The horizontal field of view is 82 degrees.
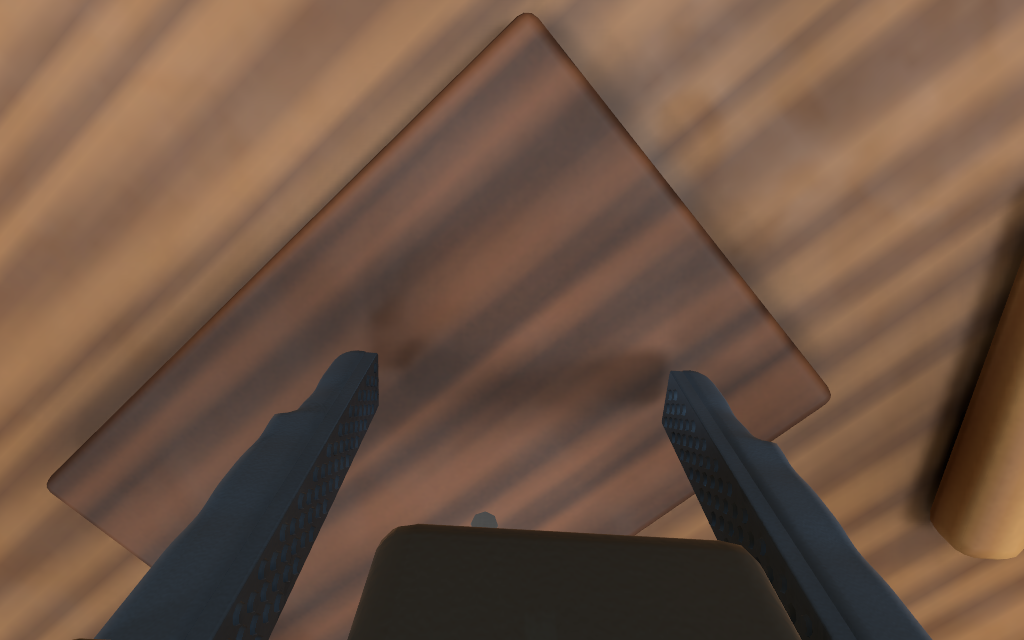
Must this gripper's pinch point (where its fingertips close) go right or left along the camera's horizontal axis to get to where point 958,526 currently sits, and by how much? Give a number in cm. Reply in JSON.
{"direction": "right", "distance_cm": 15.0}

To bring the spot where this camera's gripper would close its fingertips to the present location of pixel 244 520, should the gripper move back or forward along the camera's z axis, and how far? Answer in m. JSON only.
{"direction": "back", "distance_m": 0.073}

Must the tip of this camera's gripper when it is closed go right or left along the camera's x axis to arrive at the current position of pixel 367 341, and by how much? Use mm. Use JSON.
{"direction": "left", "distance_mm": 47}

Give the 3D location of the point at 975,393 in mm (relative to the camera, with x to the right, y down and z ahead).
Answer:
(156, 25, 199)

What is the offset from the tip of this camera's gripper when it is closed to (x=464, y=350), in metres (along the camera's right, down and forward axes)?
(-0.018, -0.010, 0.014)

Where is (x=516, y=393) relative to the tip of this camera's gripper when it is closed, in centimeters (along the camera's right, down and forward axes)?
(-0.2, 0.4, 1.9)

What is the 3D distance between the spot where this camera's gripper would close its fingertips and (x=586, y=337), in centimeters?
2.7

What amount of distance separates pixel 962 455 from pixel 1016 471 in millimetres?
16

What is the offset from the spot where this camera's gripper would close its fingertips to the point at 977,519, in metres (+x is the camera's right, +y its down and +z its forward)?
(0.152, 0.047, 0.029)

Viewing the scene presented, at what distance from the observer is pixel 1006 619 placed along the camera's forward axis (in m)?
0.24

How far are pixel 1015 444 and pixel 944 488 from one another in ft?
0.10

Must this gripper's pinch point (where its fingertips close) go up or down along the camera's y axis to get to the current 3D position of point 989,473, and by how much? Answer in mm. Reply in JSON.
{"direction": "down", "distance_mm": 31}

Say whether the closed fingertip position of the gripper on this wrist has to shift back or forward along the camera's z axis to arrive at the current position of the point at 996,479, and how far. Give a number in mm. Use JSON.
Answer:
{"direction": "forward", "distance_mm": 24}

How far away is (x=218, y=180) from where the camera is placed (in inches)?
7.19

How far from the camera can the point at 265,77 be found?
17.3 cm

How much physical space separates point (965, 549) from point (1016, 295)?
8.7 centimetres

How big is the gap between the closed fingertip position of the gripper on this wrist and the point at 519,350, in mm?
17

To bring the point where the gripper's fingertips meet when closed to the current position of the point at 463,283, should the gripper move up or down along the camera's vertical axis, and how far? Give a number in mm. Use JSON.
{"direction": "up", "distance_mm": 30}

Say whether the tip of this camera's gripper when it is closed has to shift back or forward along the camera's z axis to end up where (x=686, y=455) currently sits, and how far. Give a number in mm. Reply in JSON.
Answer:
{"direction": "back", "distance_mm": 23}

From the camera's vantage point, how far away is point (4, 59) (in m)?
0.17
